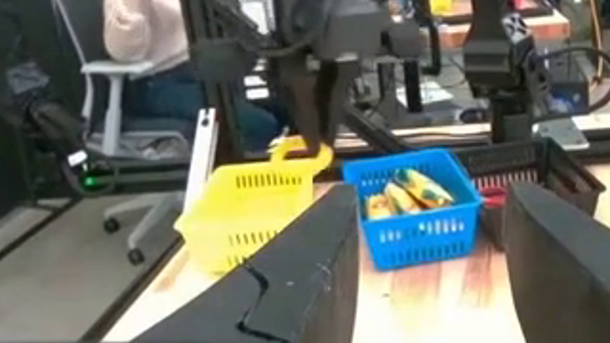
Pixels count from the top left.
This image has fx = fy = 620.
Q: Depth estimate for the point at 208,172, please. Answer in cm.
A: Close to 75.8 cm.
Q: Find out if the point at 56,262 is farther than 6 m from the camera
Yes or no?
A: no
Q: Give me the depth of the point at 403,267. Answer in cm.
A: About 56.2 cm.
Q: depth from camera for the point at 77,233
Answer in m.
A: 2.964 m from the camera.
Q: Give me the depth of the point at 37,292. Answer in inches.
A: Estimated at 98.4 in.
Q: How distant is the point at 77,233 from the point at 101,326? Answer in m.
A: The distance is about 2.549 m.
